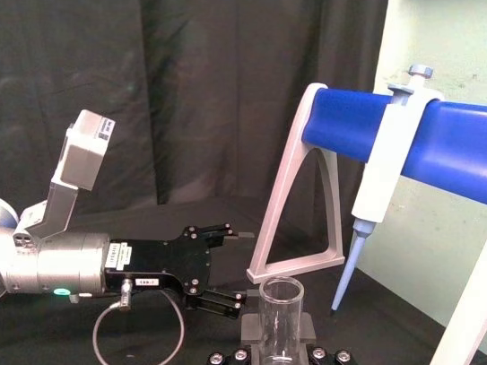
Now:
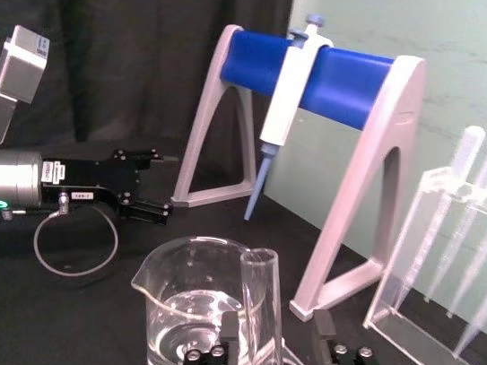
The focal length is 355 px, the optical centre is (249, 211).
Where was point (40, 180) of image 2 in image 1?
[104, 266]
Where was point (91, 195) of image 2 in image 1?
[156, 282]
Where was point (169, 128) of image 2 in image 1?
[249, 188]
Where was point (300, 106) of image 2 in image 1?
[403, 173]
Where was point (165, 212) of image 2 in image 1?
[237, 304]
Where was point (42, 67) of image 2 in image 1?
[101, 152]
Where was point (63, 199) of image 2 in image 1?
[126, 287]
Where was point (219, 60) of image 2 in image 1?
[301, 122]
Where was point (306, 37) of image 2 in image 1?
[410, 92]
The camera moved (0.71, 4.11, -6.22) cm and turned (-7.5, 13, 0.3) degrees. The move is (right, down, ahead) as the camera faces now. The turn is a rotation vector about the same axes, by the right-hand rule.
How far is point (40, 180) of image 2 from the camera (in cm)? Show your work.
Match in image 1: (104, 266)
Lens distortion: small
With the camera's turn undone = (104, 266) rotated by (7.5, -13, -0.3) degrees = (1, 224)
Disparity in y = 224 - 180 = 44 px
Pixels from centre = 224 - 211 = 13 px
Depth = (focal length * move down - pixels from centre * move ahead) / disparity = (355 * 4.11 - 13 * (-6.22)) / 44 = (1459.05 - (-80.86)) / 44 = 1539.91 / 44 = 35.0 cm
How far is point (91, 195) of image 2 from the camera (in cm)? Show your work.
Match in image 1: (156, 282)
Lens distortion: small
With the camera's turn undone = (156, 282) rotated by (7.5, -13, -0.3) degrees = (66, 239)
Disparity in y = 239 - 195 = 44 px
Pixels from centre = 239 - 211 = 28 px
Depth = (focal length * move down - pixels from centre * move ahead) / disparity = (355 * 4.11 - 28 * (-6.22)) / 44 = (1459.05 - (-174.16)) / 44 = 1633.21 / 44 = 37.1 cm
